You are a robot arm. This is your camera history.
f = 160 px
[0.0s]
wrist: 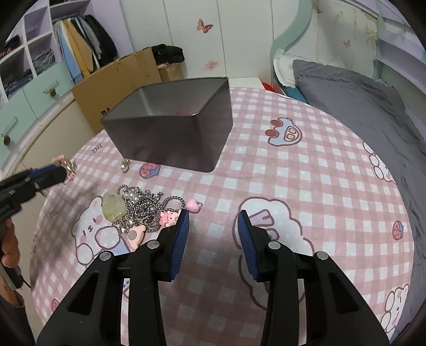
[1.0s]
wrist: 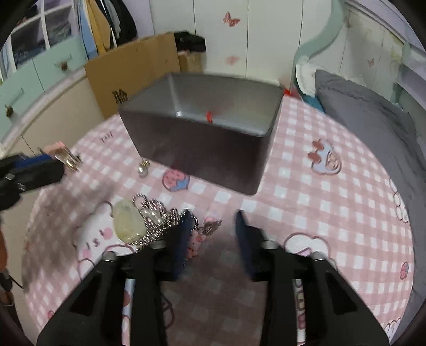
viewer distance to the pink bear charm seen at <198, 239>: 12.0 cm.
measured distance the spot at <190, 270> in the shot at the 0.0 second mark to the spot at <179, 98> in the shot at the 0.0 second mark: 21.0 cm.
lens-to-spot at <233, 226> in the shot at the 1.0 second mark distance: 12.5 cm.
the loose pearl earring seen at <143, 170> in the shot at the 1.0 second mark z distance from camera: 16.7 cm.
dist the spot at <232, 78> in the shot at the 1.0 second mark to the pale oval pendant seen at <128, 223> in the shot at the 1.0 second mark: 17.4 cm.
